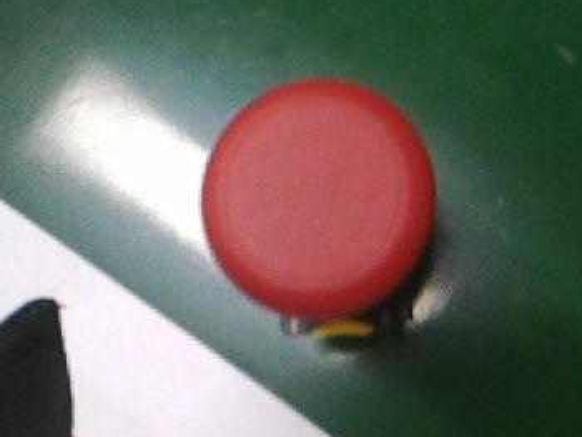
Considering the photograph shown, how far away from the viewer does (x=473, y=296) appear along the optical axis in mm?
197

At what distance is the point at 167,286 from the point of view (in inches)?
8.21

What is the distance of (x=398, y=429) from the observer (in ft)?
0.642

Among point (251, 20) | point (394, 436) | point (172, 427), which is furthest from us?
point (172, 427)

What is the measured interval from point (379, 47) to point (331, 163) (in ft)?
0.271

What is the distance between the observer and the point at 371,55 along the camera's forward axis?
21.0 cm

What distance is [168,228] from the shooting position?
0.211 metres

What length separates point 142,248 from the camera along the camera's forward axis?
0.692 ft

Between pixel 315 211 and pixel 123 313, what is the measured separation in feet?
0.531

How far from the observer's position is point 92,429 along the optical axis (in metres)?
0.278

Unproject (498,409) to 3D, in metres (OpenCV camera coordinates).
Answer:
(0.048, 0.044, 0.193)

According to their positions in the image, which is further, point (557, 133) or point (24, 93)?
point (24, 93)

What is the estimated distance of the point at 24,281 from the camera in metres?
0.289

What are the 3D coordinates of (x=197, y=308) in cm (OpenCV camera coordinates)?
(-2.3, 2.2, 20.7)

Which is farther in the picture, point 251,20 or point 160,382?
point 160,382

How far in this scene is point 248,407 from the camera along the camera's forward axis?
27.1 cm

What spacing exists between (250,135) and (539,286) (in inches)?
3.60

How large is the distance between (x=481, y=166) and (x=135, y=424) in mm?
145

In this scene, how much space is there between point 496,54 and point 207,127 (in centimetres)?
7.7

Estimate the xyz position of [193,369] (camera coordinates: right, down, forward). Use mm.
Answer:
(-31, 49, 276)

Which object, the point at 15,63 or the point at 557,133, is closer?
the point at 557,133

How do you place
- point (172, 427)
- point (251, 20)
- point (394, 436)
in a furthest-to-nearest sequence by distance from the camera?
point (172, 427) → point (251, 20) → point (394, 436)
